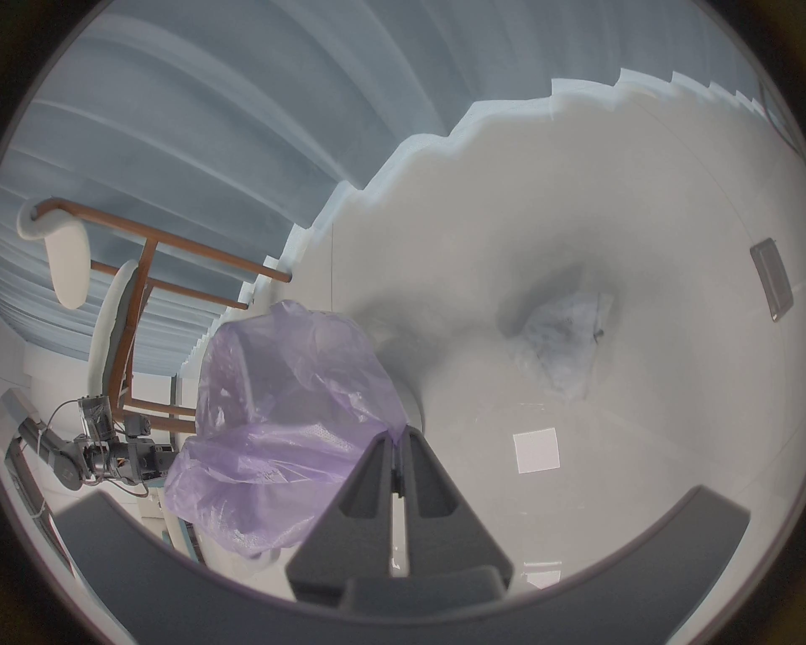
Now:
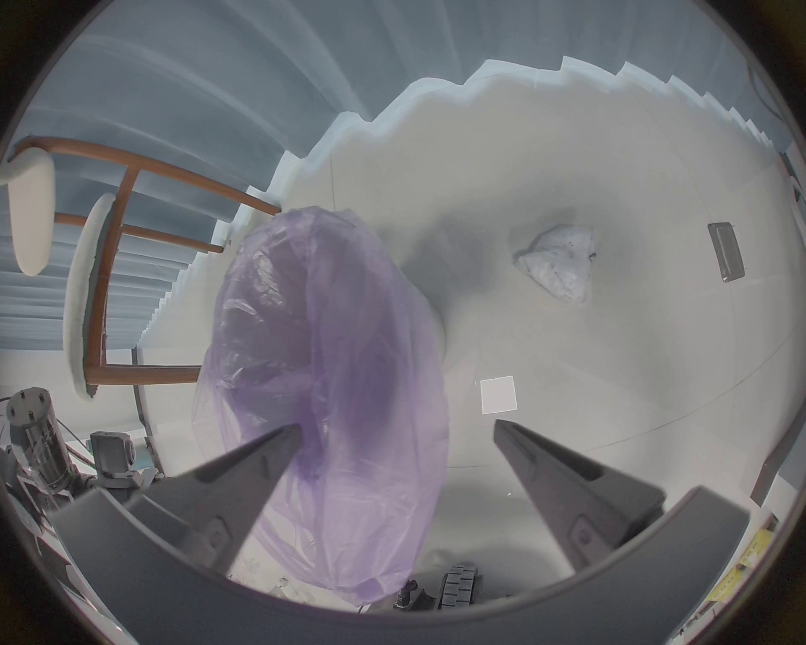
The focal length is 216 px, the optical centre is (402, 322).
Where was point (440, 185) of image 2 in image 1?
[425, 254]
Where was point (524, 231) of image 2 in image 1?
[517, 302]
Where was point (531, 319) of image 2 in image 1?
[523, 412]
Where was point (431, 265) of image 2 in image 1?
[414, 345]
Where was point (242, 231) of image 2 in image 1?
[263, 292]
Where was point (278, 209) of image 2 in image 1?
[289, 278]
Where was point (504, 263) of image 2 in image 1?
[493, 343]
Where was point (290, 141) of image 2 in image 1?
[291, 215]
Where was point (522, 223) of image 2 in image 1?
[514, 293]
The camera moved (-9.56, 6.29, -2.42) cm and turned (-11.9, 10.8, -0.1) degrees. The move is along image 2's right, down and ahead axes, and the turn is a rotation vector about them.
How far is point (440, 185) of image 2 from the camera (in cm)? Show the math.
In image 1: (425, 254)
Lens distortion: too large to triangulate
Estimated depth: about 35.7 cm
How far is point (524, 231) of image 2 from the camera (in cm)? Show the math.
In image 1: (517, 302)
Lens distortion: too large to triangulate
Estimated depth: about 30.6 cm
